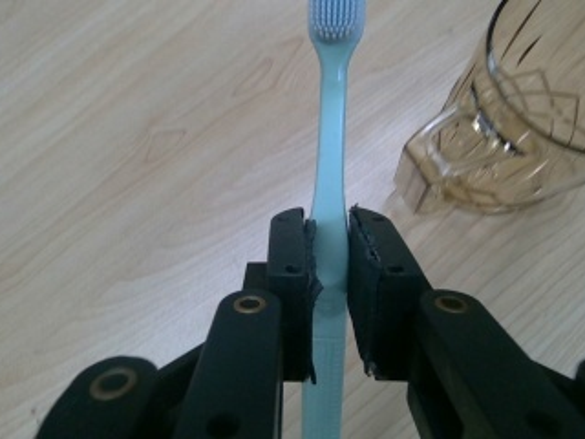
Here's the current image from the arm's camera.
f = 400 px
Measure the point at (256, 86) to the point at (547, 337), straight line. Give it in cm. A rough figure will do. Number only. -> 22
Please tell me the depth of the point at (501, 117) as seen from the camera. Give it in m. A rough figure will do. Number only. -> 0.14
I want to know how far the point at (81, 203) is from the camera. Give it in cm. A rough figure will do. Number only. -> 24
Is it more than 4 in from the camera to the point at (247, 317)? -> No.
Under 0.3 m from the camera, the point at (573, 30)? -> Yes.
